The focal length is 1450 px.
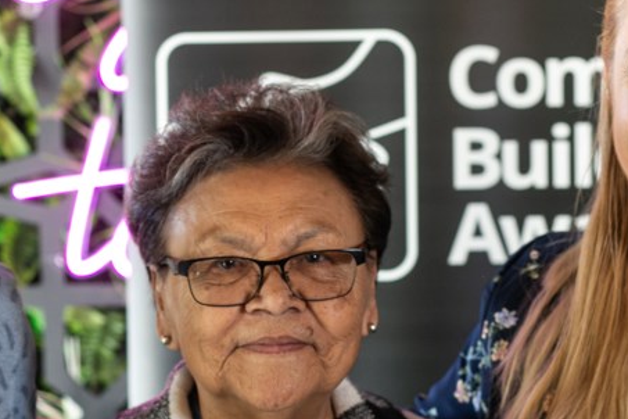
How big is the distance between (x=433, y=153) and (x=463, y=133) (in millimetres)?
83

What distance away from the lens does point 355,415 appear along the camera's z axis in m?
2.44

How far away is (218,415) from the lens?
2339 millimetres

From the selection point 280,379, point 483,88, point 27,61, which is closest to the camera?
point 280,379

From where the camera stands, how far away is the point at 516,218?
11.2 ft

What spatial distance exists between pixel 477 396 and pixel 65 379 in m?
2.34

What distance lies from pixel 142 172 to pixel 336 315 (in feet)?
1.31

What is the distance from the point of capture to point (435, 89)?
134 inches

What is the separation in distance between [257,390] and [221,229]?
258 mm

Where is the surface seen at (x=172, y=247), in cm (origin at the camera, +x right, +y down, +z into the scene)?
(-23, 6, 231)

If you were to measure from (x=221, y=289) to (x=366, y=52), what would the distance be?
1241 mm

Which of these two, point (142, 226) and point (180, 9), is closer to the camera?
point (142, 226)

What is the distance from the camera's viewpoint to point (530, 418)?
2.41 metres

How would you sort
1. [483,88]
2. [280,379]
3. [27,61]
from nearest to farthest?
[280,379], [483,88], [27,61]

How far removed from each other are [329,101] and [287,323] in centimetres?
39

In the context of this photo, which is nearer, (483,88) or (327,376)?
(327,376)

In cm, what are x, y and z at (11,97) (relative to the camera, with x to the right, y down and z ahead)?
(-102, -38, 486)

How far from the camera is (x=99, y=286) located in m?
4.71

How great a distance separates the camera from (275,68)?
3397 mm

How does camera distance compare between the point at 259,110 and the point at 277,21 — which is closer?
the point at 259,110

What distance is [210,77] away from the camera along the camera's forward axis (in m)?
3.39

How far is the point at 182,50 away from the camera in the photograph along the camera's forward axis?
134 inches

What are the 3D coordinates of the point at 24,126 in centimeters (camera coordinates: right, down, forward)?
(-101, -29, 501)
